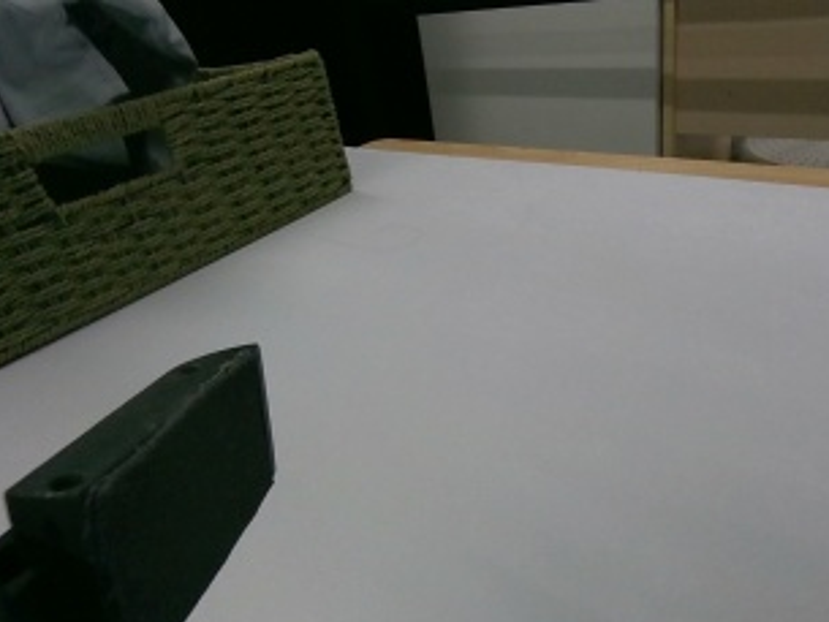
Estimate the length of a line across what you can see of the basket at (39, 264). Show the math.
True span ≈ 11.5 cm
Edge pixels: (70, 118), (152, 290)
Apparent span = sqrt((152 - 70)^2 + (290 - 118)^2) = 191 px
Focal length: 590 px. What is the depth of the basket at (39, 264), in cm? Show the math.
Depth = focal length * true span / apparent span = 590 * 11.5 / 191 = 35.5 cm
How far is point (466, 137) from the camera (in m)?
1.84
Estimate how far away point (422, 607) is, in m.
0.19
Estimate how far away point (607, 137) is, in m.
1.62
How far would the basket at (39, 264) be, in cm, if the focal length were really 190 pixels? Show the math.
Depth = focal length * true span / apparent span = 190 * 11.5 / 191 = 11.4 cm
